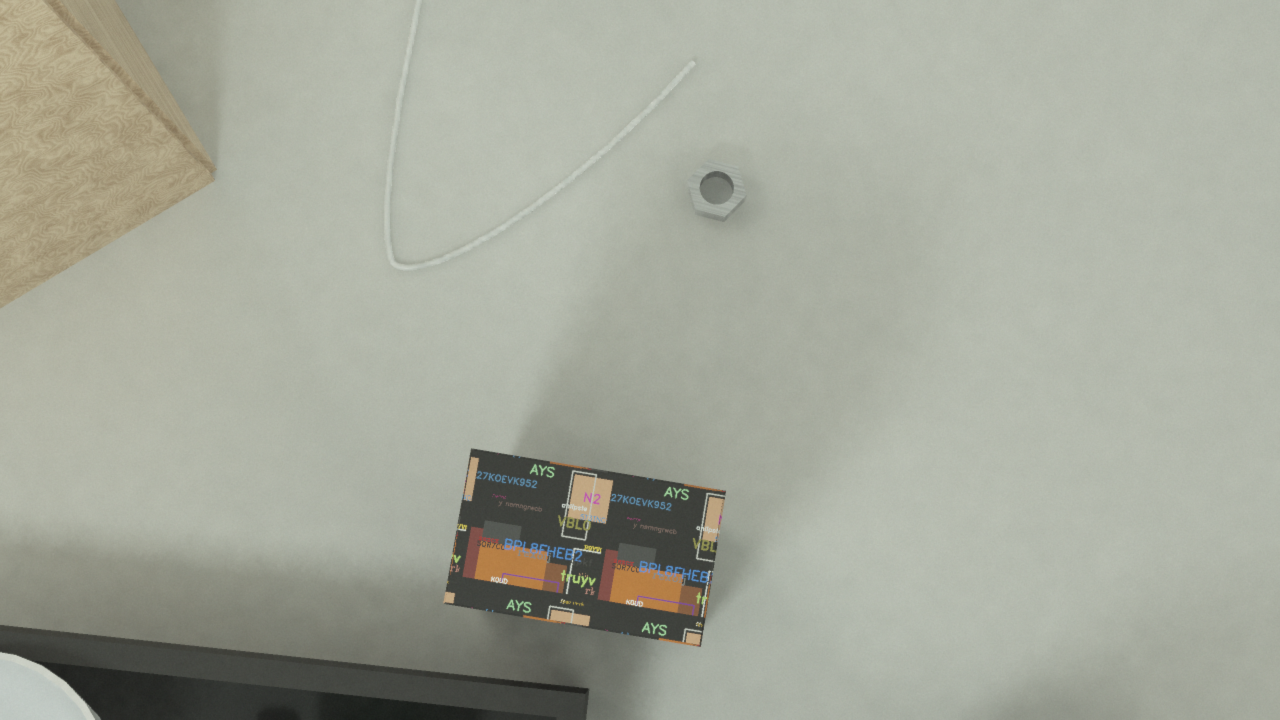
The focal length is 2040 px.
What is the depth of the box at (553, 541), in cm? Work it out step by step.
Actual span ≈ 10.2 cm
Opposite edges: (457, 526), (713, 568)
Span in pixels = √((713 - 457)² + (568 - 526)²) = 259 px
Distance from the camera = focal length · actual span / span in pixels = 2040 · 10.2 / 259 = 80.3 cm
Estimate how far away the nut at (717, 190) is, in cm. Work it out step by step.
Actual span ≈ 2.9 cm
Opposite edges: (687, 182), (745, 198)
Span in pixels = √((745 - 687)² + (198 - 182)²) = 60 px
Distance from the camera = focal length · actual span / span in pixels = 2040 · 2.9 / 60 = 98.6 cm
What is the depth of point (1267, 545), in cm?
98.0
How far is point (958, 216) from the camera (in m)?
1.000
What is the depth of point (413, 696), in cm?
89.6
